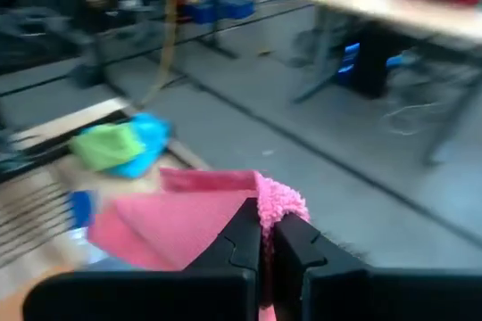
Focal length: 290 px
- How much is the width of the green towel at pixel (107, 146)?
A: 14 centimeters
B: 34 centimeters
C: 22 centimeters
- A
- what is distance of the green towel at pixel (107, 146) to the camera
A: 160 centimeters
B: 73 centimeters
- B
